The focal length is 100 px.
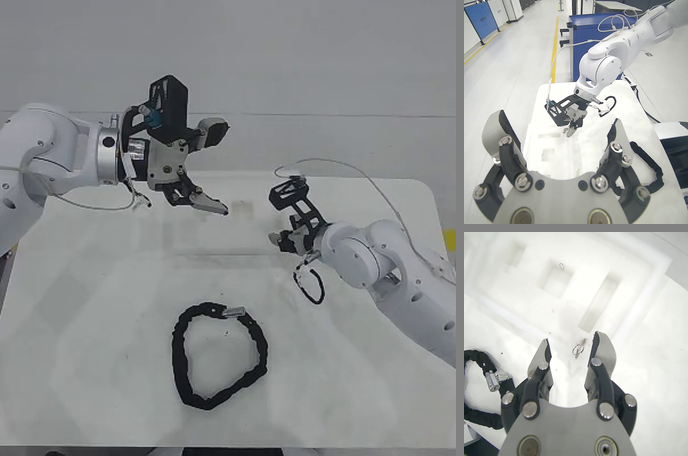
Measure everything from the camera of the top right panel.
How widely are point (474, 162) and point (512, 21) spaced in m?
6.049

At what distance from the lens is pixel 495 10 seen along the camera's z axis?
318.0 centimetres

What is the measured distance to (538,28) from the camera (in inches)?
134.66

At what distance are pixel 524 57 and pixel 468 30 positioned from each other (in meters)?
2.155

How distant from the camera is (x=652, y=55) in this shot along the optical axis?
2.223 meters

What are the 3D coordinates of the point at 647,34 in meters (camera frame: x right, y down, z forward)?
(0.191, -0.206, 0.281)

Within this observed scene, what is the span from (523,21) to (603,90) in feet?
19.330

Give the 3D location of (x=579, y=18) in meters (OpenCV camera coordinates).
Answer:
(0.043, -0.964, 1.024)

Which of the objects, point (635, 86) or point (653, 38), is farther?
point (635, 86)

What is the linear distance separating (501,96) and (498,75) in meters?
0.682

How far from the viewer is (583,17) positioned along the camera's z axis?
41.60 inches

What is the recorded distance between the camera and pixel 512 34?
3.153 meters

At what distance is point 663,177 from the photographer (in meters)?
0.382

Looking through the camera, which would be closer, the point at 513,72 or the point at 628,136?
the point at 628,136

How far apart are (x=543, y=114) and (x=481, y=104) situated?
4.921ft

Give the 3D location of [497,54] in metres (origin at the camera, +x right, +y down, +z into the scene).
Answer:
(-2.020, -1.516, 2.325)

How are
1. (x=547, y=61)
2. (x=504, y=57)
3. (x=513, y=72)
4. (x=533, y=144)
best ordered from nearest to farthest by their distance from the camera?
(x=533, y=144), (x=513, y=72), (x=547, y=61), (x=504, y=57)

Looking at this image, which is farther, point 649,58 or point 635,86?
point 649,58

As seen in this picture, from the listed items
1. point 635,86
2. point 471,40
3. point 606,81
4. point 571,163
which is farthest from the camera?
point 471,40

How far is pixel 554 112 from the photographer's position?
0.874 ft

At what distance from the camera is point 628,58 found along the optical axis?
288 mm

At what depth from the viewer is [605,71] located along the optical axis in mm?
259

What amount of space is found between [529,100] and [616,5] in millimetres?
2422
